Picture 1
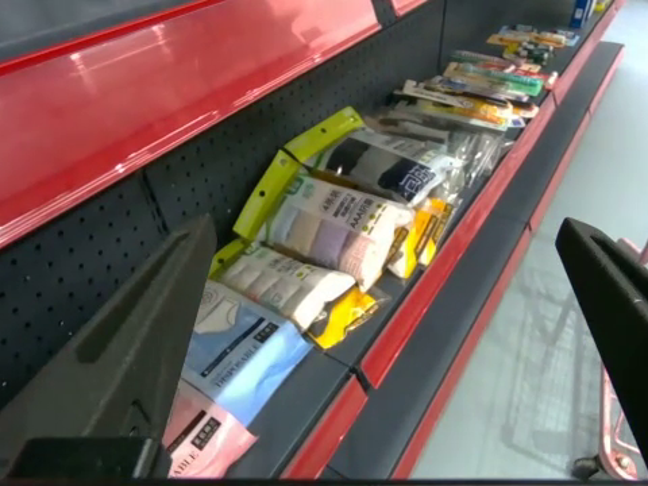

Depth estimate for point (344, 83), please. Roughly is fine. 832 mm
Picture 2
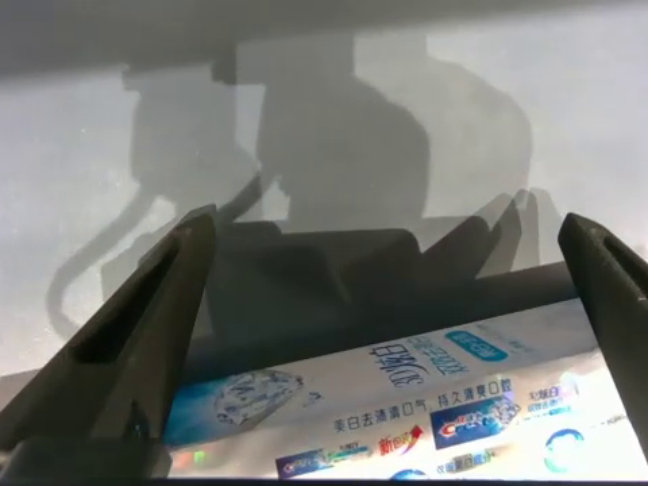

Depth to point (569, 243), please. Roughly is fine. 120 mm
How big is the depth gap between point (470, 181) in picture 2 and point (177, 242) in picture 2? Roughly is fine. 33 mm
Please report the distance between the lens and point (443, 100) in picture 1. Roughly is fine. 926 mm
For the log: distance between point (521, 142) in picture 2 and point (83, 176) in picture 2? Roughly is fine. 138 mm
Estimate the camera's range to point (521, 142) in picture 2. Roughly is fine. 146 mm
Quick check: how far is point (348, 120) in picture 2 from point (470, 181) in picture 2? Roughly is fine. 44 mm
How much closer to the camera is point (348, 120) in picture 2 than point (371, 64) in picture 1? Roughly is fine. 740 mm
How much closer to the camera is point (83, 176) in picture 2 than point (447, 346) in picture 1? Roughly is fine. 838 mm
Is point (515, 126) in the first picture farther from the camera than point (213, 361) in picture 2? Yes
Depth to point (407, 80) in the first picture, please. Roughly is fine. 1003 mm
